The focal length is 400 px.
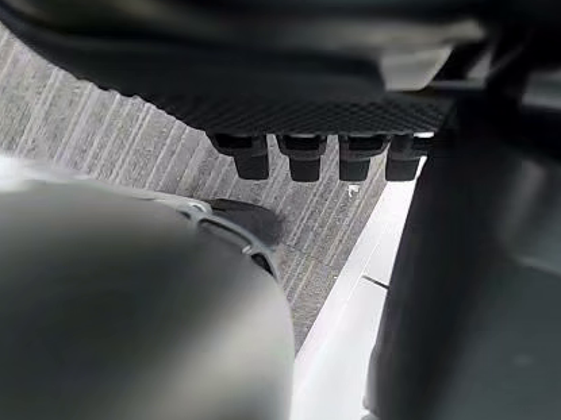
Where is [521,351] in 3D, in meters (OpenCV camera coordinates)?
(0.030, 0.017, 0.046)

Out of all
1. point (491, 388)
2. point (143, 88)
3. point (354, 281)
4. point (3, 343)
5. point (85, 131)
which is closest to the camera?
point (491, 388)

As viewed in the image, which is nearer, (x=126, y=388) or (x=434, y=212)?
(x=434, y=212)

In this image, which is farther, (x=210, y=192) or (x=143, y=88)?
(x=210, y=192)

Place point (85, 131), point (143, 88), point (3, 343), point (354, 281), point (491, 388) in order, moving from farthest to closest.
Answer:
point (85, 131)
point (354, 281)
point (3, 343)
point (143, 88)
point (491, 388)

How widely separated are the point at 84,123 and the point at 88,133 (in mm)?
13

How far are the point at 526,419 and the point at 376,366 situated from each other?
23 mm

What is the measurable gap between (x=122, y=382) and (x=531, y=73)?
0.15 meters

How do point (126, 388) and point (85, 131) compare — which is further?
point (85, 131)

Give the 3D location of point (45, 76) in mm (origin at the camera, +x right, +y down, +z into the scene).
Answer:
(-318, -178, 619)

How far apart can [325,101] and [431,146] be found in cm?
1.7

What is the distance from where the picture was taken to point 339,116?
0.07 meters

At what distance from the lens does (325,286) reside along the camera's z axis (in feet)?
2.04

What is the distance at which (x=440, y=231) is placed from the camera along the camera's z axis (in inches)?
2.08

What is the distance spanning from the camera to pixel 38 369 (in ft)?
0.41

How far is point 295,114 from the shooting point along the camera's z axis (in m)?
0.07

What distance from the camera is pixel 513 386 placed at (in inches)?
1.85

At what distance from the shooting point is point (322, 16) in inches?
1.90

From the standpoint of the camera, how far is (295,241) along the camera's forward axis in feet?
2.03

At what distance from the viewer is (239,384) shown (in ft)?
0.53

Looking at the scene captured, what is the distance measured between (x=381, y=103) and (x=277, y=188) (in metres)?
0.56

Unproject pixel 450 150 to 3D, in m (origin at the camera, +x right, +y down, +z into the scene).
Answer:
(0.023, -0.008, 0.054)

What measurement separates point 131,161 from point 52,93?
5.24 inches
